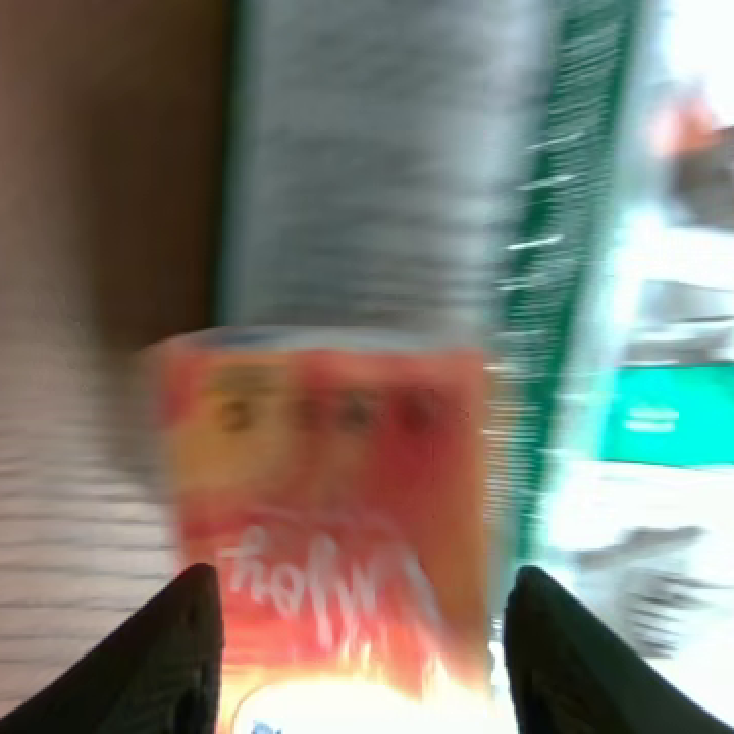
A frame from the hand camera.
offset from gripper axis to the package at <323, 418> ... Left by 0.4 cm, up by 2.5 cm.
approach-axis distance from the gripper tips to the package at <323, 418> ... 1.0 cm.
